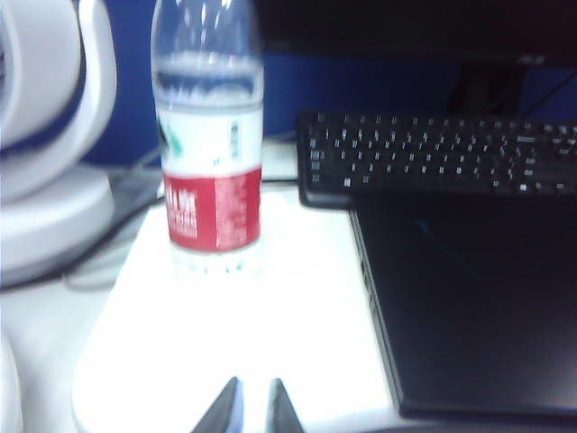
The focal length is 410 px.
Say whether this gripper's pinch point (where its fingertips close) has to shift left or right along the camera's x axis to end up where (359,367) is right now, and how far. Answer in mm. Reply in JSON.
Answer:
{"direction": "right", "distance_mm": 45}

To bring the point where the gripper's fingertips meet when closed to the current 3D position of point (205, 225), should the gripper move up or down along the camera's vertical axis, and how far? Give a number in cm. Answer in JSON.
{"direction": "up", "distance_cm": 3.3}

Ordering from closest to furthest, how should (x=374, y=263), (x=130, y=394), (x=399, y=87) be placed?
(x=130, y=394) < (x=374, y=263) < (x=399, y=87)

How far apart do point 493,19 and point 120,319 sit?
1.484 feet

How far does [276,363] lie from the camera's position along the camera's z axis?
0.23 meters

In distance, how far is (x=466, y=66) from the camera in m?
0.51

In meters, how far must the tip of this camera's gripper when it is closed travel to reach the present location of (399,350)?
0.14

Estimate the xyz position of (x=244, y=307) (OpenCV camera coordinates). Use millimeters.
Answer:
(-34, 59, 272)

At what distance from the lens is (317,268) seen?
317 mm

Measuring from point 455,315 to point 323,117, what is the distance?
31.2cm

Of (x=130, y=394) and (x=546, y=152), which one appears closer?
(x=130, y=394)

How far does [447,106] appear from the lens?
56.6cm

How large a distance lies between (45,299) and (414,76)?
0.52 metres

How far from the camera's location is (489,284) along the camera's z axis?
0.27m

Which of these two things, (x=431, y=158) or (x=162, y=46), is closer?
(x=162, y=46)

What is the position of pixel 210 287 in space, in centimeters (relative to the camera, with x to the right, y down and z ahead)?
(-5.8, 4.7, 27.6)

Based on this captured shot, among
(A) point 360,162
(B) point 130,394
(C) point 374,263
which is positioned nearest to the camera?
(B) point 130,394

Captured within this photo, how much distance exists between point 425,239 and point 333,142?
189 mm

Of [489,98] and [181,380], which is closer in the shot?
[181,380]

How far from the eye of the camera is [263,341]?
0.808 feet

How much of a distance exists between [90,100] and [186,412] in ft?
1.04

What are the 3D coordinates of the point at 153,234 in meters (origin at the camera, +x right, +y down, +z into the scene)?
(-0.122, 0.014, 0.350)

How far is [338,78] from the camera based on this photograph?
57.6 centimetres

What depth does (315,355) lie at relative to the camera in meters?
0.24

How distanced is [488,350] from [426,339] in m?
0.03

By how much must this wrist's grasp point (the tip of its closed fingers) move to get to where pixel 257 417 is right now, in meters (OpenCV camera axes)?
(-0.010, 0.060, 0.108)

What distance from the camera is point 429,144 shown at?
46.9 cm
